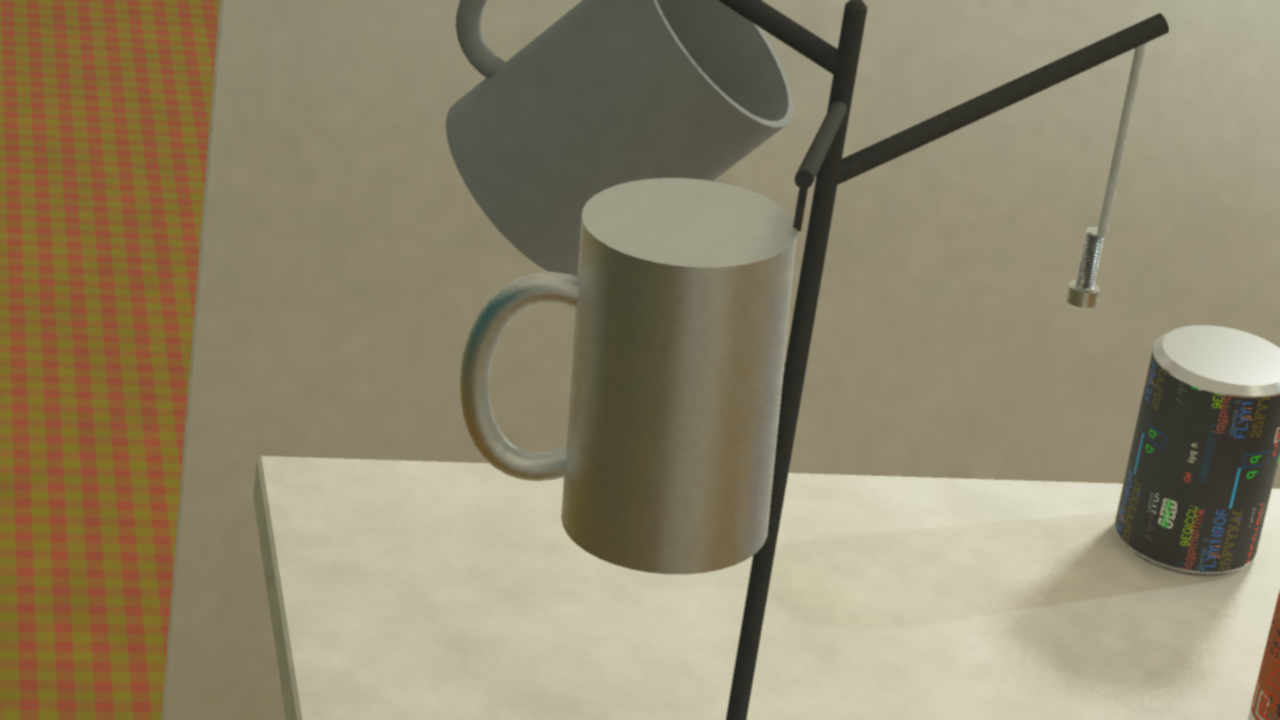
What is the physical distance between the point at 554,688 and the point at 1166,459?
1.162 feet

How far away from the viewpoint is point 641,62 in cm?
133.7

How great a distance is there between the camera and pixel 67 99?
4.012 metres

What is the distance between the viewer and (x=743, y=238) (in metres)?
1.119

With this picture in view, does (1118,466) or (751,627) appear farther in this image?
(1118,466)

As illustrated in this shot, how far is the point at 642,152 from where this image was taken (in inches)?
53.16

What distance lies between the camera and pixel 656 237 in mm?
1115

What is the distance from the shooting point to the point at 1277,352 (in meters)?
1.757

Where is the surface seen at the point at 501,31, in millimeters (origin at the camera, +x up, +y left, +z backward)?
(185, 78, -1959)

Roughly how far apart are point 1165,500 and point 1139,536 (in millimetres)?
28

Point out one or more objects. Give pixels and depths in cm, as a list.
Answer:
- bolt (1086, 274): 138.5 cm

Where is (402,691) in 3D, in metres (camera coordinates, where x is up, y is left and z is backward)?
(-0.150, 0.107, -1.571)

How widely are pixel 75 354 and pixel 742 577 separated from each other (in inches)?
72.86

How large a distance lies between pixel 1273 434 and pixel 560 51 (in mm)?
537

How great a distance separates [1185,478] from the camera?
1.740 m

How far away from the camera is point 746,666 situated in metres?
1.408

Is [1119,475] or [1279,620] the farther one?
[1119,475]

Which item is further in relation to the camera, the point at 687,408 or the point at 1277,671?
the point at 1277,671
